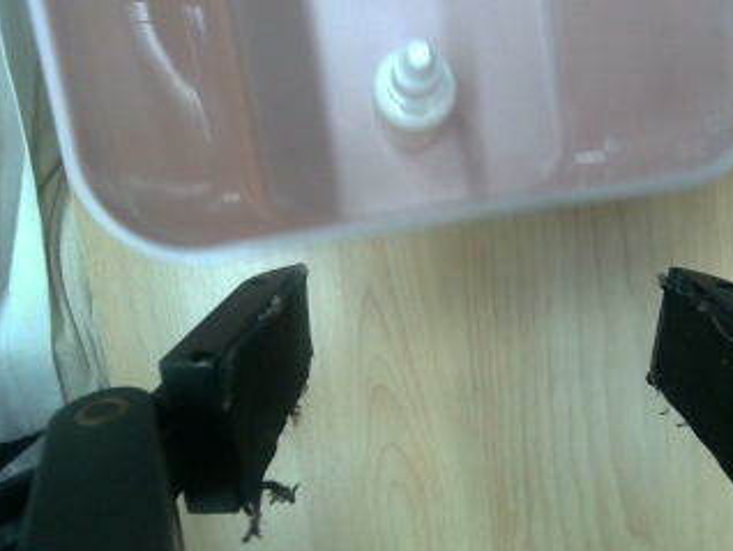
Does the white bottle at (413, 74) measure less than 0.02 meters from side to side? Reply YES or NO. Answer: NO
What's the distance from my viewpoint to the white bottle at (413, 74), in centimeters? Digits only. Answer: 22.7
